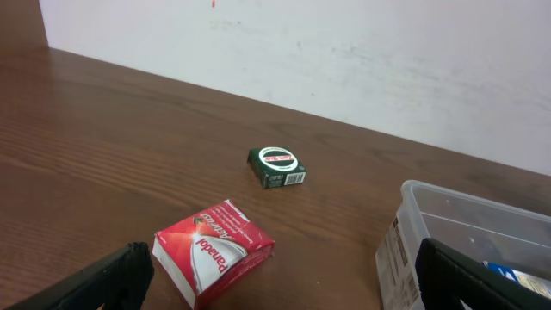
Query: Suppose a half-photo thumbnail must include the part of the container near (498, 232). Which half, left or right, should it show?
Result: Right
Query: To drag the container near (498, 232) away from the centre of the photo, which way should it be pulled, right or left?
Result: Right
